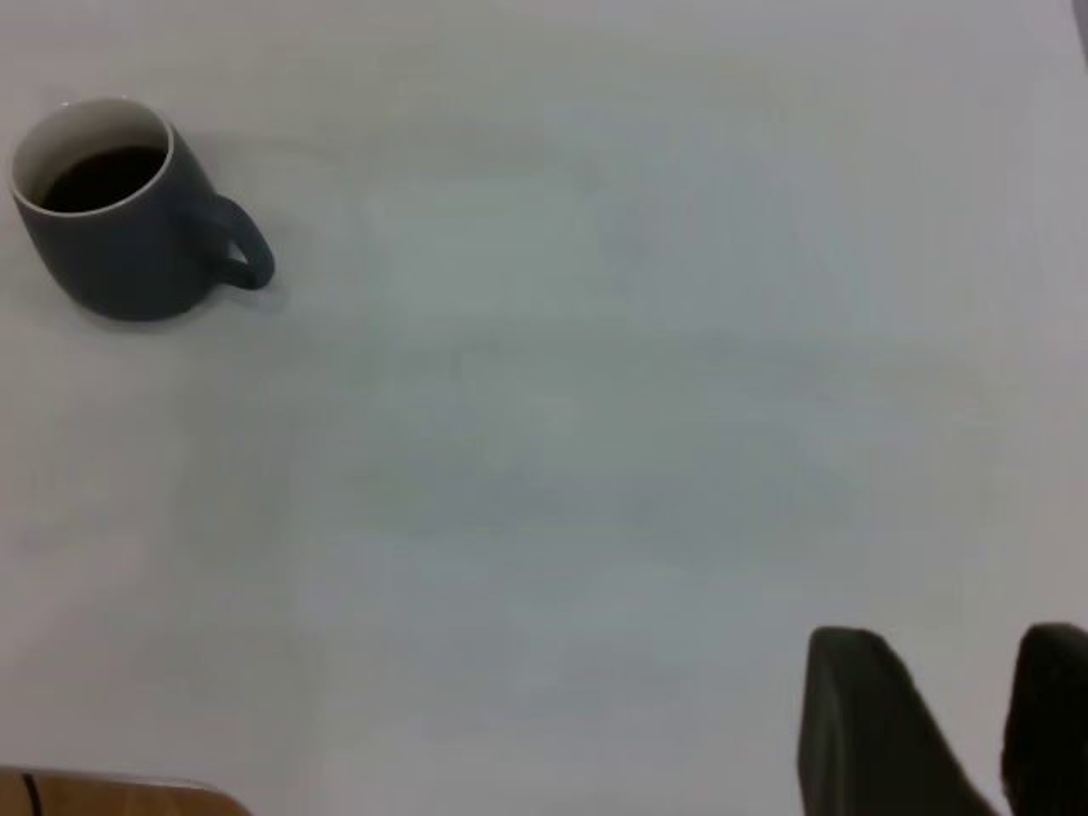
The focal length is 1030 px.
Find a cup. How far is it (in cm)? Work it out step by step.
Position in the image: (128, 238)
Endpoints: (58, 282), (199, 164)
Span in the image = sqrt((199 - 58)^2 + (282 - 164)^2) = 184 px
Actual span: about 9.9 cm
Depth = focal length * actual span / span in the image = 1030 * 9.9 / 184 = 55.4 cm
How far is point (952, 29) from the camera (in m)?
0.693
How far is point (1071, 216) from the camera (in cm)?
61.3
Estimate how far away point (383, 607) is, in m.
0.494
